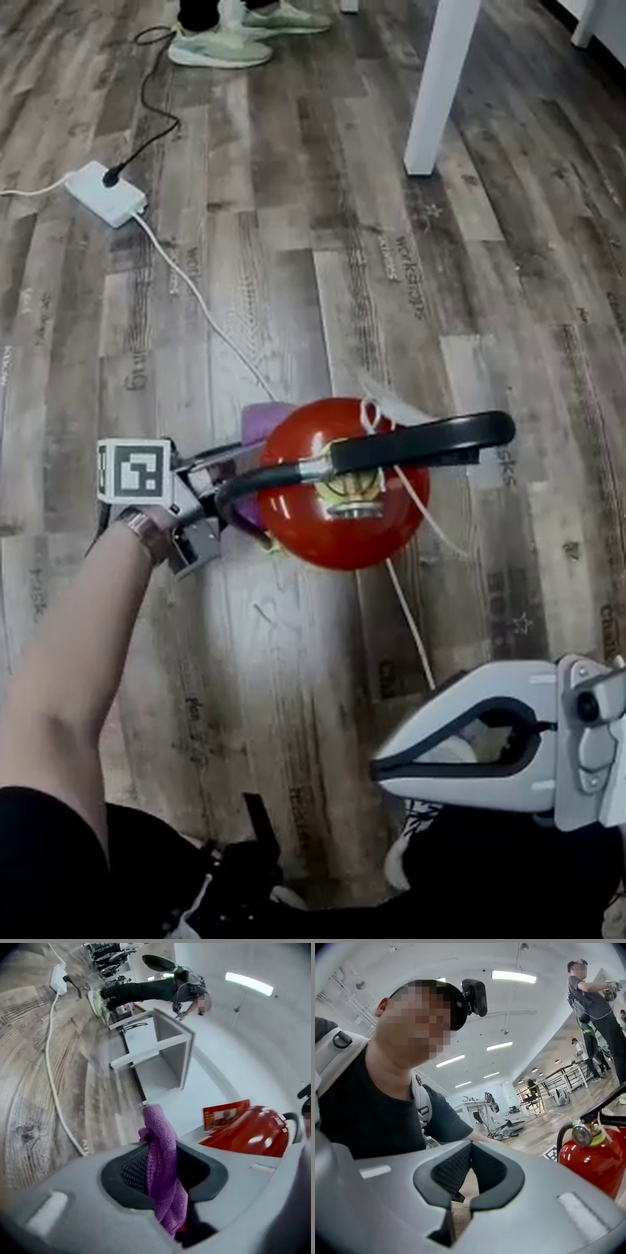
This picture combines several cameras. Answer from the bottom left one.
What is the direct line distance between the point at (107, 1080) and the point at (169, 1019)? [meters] 0.987 meters
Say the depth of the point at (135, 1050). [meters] 2.140 meters
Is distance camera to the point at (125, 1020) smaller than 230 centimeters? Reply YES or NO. YES
